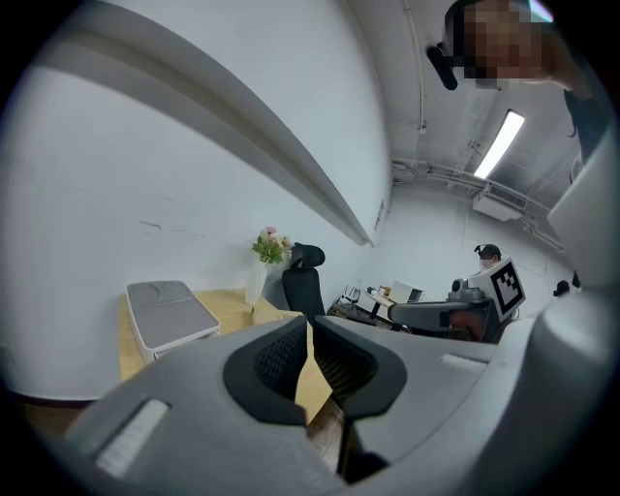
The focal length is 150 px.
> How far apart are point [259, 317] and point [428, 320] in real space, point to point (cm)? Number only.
52.7
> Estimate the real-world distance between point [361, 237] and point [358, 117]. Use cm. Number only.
197.6
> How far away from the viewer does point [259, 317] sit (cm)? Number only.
50.2
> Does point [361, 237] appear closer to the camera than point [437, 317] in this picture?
Nope.
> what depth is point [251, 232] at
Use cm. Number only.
71.4
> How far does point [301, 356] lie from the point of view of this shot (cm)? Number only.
9.2
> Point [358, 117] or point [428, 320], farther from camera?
point [358, 117]
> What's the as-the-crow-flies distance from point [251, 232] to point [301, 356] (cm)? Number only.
70.5
